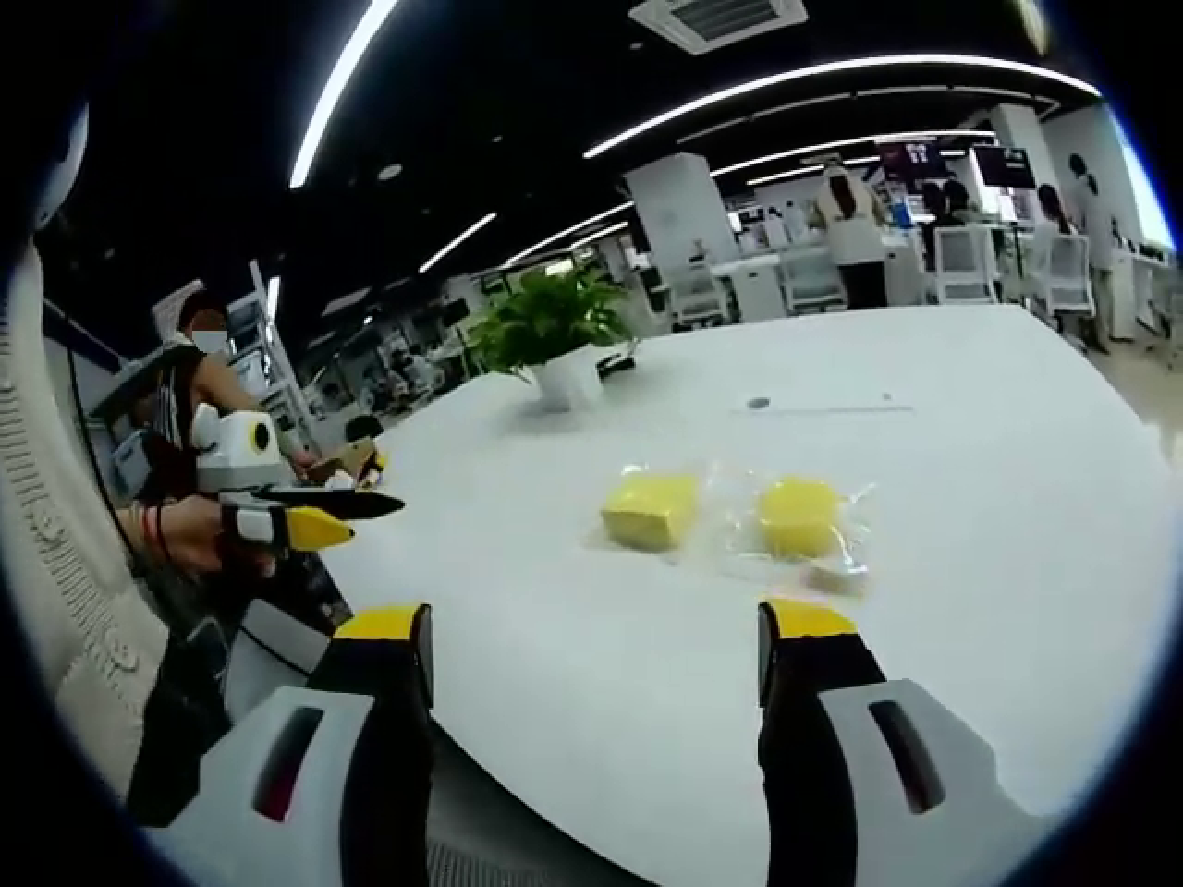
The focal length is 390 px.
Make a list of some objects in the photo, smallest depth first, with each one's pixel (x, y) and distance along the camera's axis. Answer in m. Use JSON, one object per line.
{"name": "yellow sponge", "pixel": [797, 518], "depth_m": 0.292}
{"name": "yellow sponge", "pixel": [647, 510], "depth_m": 0.383}
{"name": "green potted plant", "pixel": [546, 328], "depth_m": 0.759}
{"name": "white office chair", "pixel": [810, 278], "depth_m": 2.566}
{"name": "white office chair", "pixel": [695, 296], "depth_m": 3.331}
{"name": "black monitor", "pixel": [455, 311], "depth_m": 5.554}

